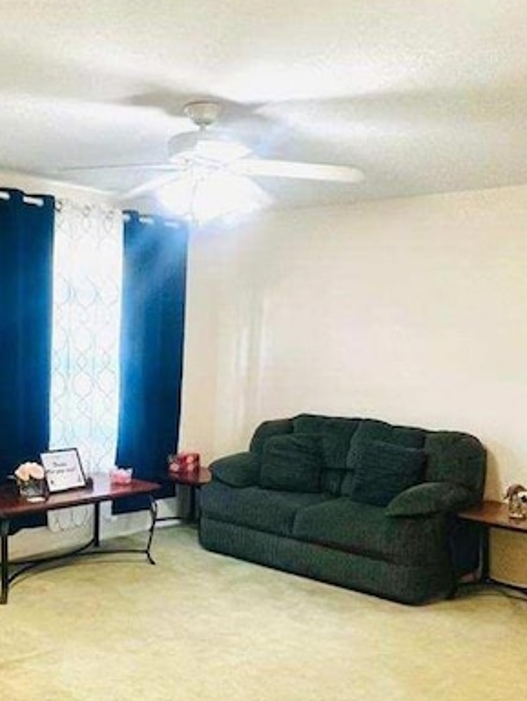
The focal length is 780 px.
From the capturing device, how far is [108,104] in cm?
324

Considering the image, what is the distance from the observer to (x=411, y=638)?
12.6 ft

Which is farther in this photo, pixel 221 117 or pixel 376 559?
pixel 376 559

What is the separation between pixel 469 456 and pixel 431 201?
1.62 metres

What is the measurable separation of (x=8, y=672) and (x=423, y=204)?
377 cm

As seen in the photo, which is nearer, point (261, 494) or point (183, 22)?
point (183, 22)

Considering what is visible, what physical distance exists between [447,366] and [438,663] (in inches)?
81.6

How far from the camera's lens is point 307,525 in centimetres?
470

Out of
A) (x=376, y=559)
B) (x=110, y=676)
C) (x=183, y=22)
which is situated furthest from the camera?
(x=376, y=559)

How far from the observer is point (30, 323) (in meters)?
4.67

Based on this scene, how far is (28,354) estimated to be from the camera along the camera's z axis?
15.3 feet

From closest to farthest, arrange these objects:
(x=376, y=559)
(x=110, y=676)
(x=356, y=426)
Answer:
(x=110, y=676) < (x=376, y=559) < (x=356, y=426)

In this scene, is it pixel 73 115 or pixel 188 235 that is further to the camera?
pixel 188 235

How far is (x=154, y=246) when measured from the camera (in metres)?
5.55

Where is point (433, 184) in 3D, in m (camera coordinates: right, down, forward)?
(0.96, -0.95, 4.91)

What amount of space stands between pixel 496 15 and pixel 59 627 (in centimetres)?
307

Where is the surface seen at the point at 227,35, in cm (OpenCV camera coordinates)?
(-13, -95, 252)

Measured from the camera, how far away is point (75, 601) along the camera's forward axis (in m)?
4.01

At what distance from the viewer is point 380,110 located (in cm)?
334

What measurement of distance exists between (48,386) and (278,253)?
203 cm

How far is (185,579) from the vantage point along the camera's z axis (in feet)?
14.8

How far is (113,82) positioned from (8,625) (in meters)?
2.53

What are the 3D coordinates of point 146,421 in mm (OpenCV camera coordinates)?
(-850, 522, 5526)
